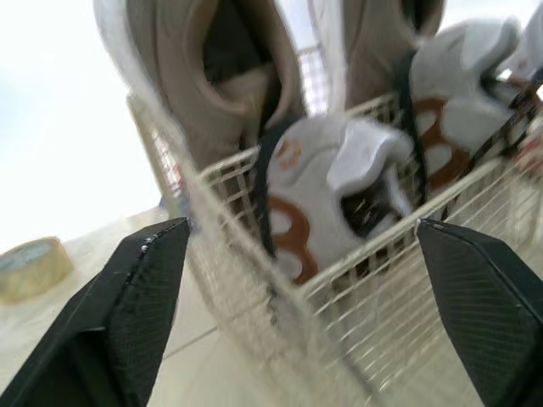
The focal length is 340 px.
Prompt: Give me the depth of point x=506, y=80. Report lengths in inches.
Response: 7.2

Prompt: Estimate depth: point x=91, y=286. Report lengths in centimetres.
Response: 6.2

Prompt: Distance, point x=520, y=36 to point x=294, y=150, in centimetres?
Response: 14.0

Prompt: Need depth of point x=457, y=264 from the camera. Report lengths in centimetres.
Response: 7.9

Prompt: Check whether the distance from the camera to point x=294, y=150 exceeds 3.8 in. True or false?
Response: True

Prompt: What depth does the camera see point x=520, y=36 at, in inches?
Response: 7.1

